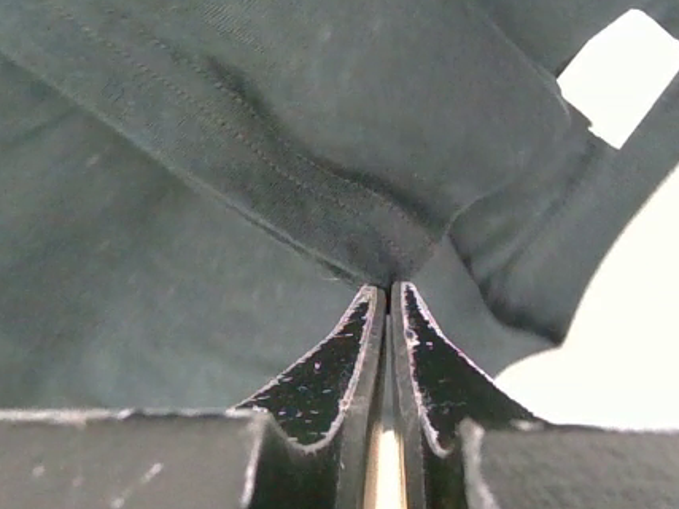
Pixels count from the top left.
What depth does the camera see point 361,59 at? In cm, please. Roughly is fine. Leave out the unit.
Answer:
15
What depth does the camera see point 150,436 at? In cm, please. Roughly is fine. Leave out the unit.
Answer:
3
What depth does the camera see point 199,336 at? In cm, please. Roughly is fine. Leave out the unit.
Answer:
19
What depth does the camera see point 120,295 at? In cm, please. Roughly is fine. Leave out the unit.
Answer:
18
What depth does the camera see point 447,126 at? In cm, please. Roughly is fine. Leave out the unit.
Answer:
16
